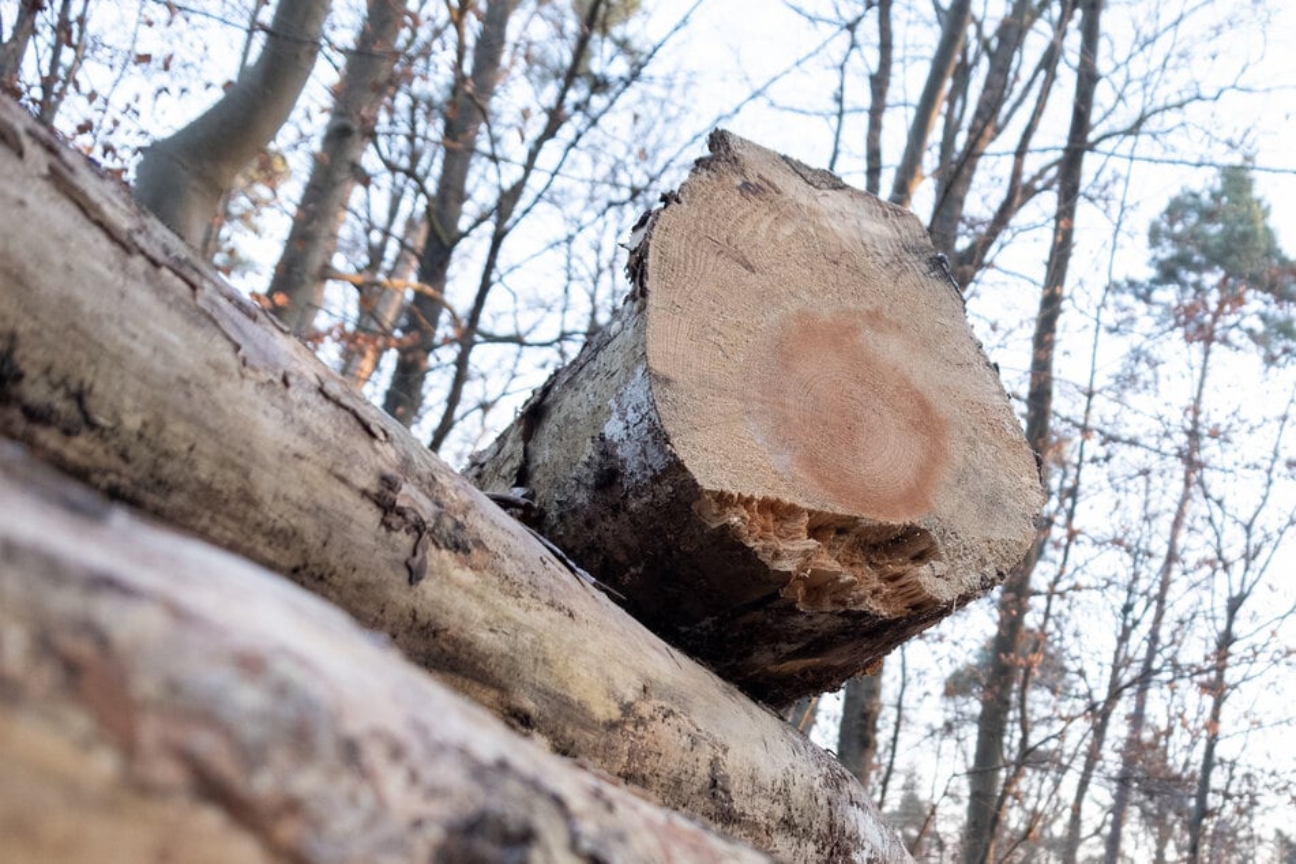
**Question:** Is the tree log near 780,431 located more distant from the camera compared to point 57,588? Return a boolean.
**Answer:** true

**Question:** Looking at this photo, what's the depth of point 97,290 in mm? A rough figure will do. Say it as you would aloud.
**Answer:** six hundred twenty-nine millimetres

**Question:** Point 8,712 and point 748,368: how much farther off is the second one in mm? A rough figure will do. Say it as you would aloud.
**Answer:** four hundred eighty-one millimetres

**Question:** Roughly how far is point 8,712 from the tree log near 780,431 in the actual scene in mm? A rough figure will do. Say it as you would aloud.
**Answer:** five hundred eighty-five millimetres

